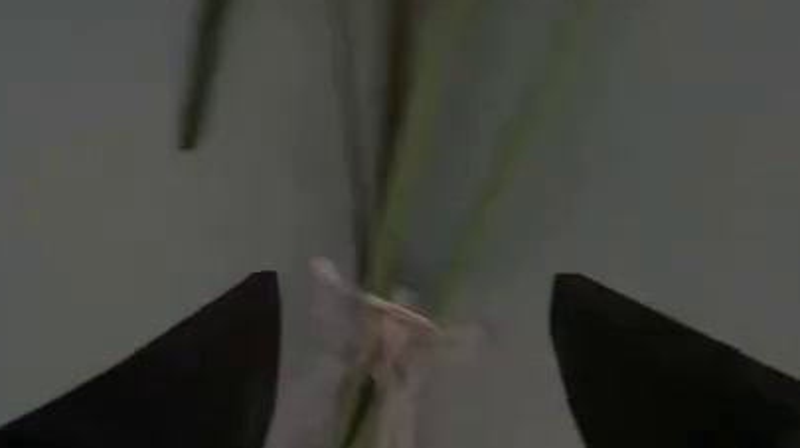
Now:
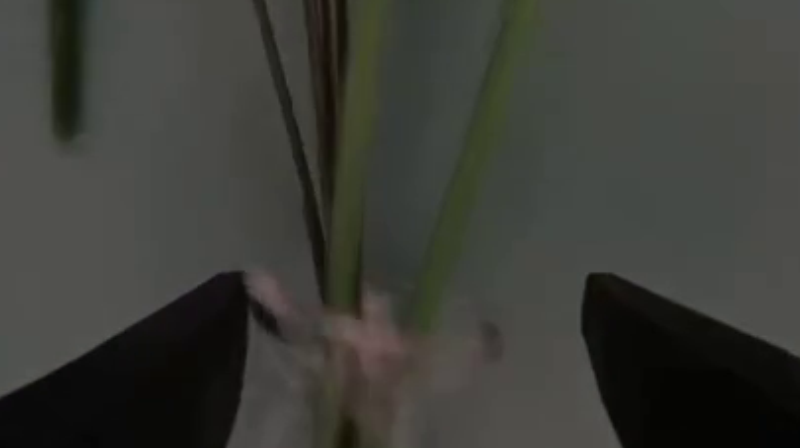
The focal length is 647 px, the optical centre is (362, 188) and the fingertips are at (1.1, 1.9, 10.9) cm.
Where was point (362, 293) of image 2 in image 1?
[390, 288]
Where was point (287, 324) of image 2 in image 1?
[336, 293]
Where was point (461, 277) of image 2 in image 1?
[476, 285]
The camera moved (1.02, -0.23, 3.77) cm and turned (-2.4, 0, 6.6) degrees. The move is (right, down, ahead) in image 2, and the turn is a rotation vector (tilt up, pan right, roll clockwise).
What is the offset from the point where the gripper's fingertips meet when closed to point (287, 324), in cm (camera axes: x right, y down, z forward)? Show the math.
Match in image 1: (336, 293)
Lens distortion: small
Without the rotation = (336, 293) rotated by (2.4, 0, -6.6) degrees = (347, 268)
Disparity in x = 347 - 287 = 60 px
Pixels from centre = 347 - 362 = -15 px
Depth = (focal length * move right - pixels from centre * move ahead) / disparity = (647 * 1.02 - (-15) * 3.77) / 60 = (659.94 - (-56.55)) / 60 = 716.49 / 60 = 11.9 cm
Right of the camera = (x - centre x) * depth / focal length = (287 - 362) * 11.9 / 647 = -1.4 cm
Down from the camera = (y - centre y) * depth / focal length = (324 - 188) * 11.9 / 647 = 2.5 cm
From the fingertips = (right, down, depth) - fingertips = (-1.4, 2.5, 11.9) - (1.1, 1.9, 10.9) = (-2.5, 0.6, 1.0) cm
Between the fingers? maybe
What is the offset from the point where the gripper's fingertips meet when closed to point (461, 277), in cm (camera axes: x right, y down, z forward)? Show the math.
Match in image 1: (476, 285)
Lens distortion: small
Without the rotation = (476, 285) rotated by (2.4, 0, -6.6) degrees = (484, 244)
Disparity in y = 244 - 277 = -33 px
Pixels from centre = 244 - 188 = 56 px
Depth = (focal length * move down - pixels from centre * move ahead) / disparity = (647 * (-0.23) - 56 * 3.77) / (-33) = (-148.81 - 211.12) / (-33) = -359.93 / (-33) = 10.9 cm
Right of the camera = (x - centre x) * depth / focal length = (461 - 362) * 10.9 / 647 = 1.7 cm
Down from the camera = (y - centre y) * depth / focal length = (277 - 188) * 10.9 / 647 = 1.5 cm
From the fingertips = (right, down, depth) - fingertips = (1.7, 1.5, 10.9) - (1.1, 1.9, 10.9) = (0.6, -0.4, 0.0) cm
Between the fingers? yes
